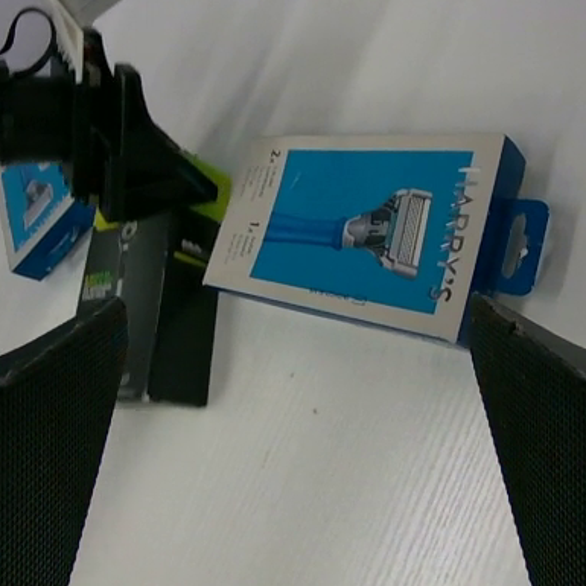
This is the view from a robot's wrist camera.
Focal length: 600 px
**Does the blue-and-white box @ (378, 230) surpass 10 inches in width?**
Nope

